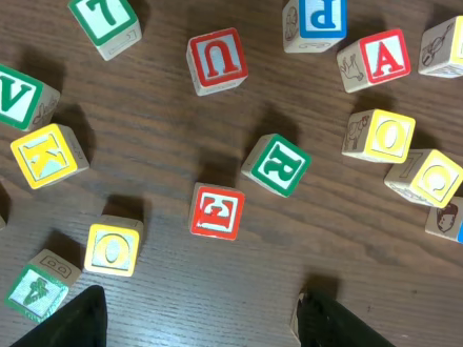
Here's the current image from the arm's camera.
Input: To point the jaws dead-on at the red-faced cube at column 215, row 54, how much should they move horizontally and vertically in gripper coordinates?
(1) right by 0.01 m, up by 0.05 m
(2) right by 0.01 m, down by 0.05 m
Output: (1)
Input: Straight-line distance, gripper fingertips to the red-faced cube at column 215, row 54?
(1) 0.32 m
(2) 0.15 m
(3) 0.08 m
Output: (2)
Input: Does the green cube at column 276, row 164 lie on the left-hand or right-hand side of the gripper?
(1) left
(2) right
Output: (2)
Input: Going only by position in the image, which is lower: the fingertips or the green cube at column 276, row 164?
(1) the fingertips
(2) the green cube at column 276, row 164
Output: (1)
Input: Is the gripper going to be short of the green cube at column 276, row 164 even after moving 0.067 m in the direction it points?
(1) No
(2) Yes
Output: (2)
